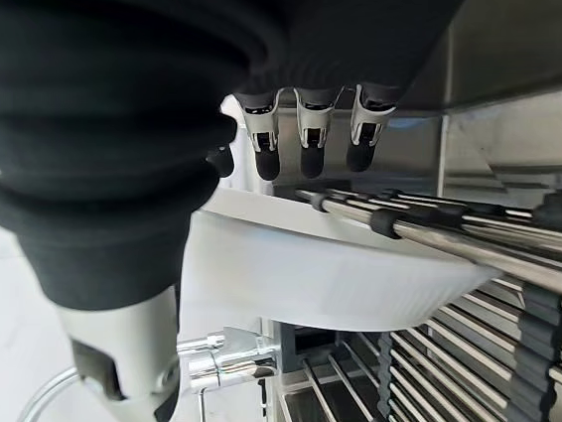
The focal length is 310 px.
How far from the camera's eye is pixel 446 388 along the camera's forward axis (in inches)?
8.76

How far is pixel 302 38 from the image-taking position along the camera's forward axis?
0.07 meters

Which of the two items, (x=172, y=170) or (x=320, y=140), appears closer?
(x=172, y=170)

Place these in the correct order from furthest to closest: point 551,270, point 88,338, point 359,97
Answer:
point 359,97 > point 551,270 > point 88,338

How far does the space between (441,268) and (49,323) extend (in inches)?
21.58

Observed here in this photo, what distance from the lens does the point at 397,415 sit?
274 mm

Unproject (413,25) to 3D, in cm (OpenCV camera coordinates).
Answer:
(3.0, -4.2, 7.3)

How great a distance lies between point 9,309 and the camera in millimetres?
441

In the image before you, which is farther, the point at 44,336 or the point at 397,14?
the point at 44,336

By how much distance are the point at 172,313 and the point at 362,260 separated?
0.08 m

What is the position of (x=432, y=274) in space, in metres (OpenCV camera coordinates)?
(0.064, 0.027, 0.132)

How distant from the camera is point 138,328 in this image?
0.07 metres

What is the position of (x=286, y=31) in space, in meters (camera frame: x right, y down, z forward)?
(0.001, -0.036, 0.063)

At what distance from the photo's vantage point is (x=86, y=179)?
0.05 meters

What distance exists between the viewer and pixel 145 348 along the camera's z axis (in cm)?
6.7

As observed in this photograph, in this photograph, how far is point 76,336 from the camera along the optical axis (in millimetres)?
64

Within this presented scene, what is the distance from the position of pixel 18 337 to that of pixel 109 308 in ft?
1.82

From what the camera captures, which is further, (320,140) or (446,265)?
(320,140)

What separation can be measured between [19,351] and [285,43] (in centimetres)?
60.2

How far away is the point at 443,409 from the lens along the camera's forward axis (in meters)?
0.22

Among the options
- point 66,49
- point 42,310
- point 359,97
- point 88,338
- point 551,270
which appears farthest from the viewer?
point 42,310

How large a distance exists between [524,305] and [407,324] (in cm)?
5.7

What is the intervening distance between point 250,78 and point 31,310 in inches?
21.58
